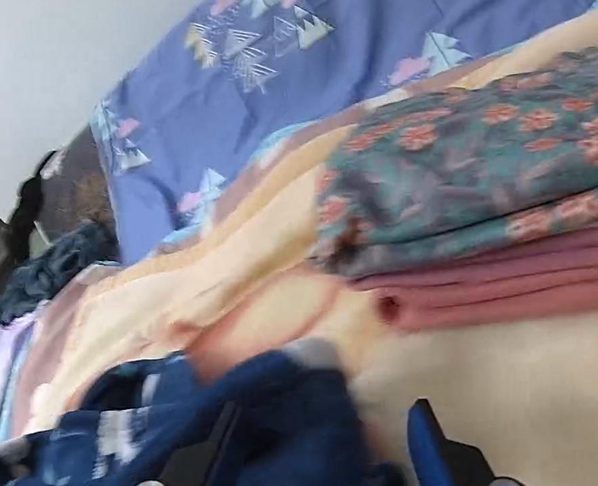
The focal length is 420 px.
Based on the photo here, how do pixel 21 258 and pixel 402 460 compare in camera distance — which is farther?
pixel 21 258

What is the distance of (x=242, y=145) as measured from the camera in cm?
96.3

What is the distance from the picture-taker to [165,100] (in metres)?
1.031

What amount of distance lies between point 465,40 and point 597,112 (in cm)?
67.7

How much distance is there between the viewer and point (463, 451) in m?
0.083

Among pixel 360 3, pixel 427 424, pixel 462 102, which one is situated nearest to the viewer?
pixel 427 424

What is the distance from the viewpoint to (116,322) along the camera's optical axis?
0.662m

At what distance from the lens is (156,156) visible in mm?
1079

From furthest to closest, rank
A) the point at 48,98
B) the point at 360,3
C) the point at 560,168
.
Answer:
the point at 48,98 > the point at 360,3 > the point at 560,168

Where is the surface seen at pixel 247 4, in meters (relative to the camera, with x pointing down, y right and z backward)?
(-0.577, -0.130, -0.873)

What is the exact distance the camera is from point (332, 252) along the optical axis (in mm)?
202

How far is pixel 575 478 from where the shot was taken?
10.5 centimetres

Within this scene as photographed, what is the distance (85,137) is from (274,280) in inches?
43.87

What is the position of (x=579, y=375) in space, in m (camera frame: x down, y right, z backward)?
(0.050, 0.114, -0.134)

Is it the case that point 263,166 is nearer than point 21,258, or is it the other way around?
point 263,166

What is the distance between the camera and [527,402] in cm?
14.1

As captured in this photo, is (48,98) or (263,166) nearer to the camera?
(263,166)

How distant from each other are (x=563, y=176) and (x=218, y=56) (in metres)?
0.958

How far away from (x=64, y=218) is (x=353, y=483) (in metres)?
1.445

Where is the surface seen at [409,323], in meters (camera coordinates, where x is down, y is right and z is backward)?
(0.041, 0.058, -0.209)

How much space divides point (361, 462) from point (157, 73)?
1.115 meters

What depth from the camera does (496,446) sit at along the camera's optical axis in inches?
5.36

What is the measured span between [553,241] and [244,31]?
3.057 ft
